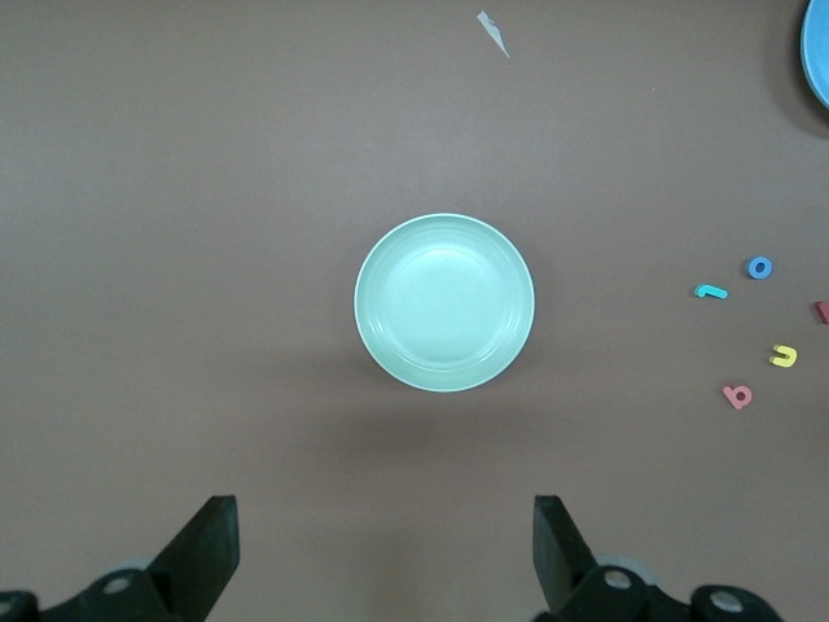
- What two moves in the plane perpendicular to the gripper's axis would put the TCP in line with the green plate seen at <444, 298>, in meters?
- right 0.039 m, up 0.047 m
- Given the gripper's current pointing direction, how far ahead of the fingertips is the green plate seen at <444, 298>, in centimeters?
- 41.2 cm
